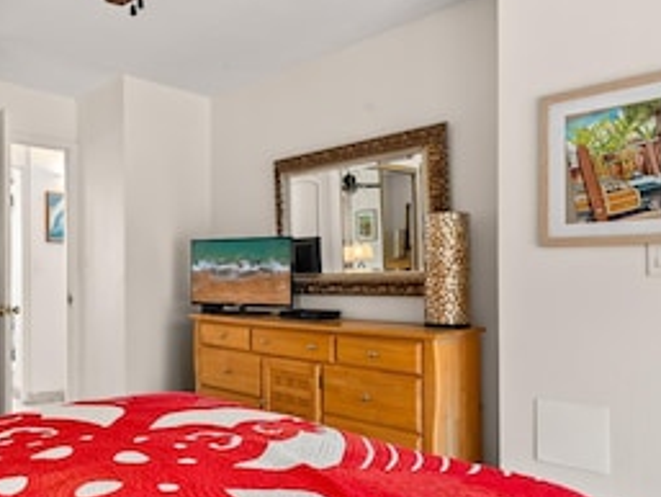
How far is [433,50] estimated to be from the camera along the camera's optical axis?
10.9 ft

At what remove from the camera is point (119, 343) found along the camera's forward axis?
13.0 ft

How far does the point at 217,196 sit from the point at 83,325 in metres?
1.36

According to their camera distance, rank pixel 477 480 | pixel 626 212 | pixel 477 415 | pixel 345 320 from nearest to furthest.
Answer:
pixel 477 480, pixel 626 212, pixel 477 415, pixel 345 320

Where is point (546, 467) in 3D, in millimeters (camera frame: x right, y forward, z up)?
(781, 2431, -833)

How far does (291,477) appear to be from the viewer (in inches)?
45.8

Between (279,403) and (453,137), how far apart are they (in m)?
1.63

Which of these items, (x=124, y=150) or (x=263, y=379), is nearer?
(x=263, y=379)

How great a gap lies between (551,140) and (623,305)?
646 millimetres

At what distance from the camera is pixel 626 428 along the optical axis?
89.8 inches

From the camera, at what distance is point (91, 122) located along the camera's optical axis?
4.23m

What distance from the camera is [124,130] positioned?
3.95 meters

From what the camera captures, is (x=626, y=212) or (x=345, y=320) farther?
(x=345, y=320)

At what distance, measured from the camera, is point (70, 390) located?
434cm

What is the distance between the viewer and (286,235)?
12.9ft

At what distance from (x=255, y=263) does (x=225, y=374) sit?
690mm

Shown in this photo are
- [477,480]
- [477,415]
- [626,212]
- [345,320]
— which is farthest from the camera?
[345,320]

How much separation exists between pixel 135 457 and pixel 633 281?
1789 mm

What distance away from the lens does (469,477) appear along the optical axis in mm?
1241

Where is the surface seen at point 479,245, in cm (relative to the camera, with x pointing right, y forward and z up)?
(68, 315, 0)

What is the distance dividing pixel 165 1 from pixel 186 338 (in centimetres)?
227

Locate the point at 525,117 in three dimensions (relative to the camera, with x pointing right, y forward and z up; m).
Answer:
(0.71, 2.55, 0.49)
